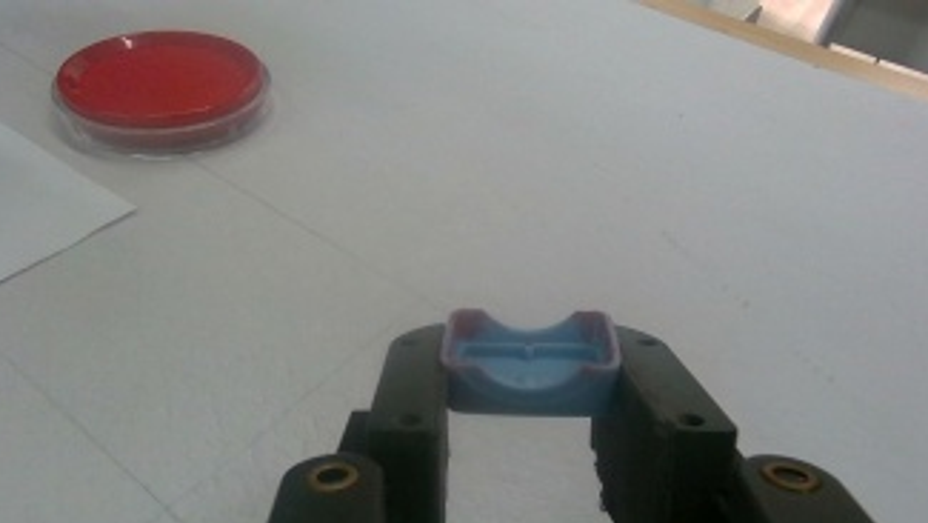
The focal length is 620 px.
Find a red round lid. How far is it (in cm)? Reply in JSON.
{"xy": [155, 78], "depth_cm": 24.3}
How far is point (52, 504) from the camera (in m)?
0.138
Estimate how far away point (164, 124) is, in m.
0.222
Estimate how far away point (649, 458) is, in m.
0.069
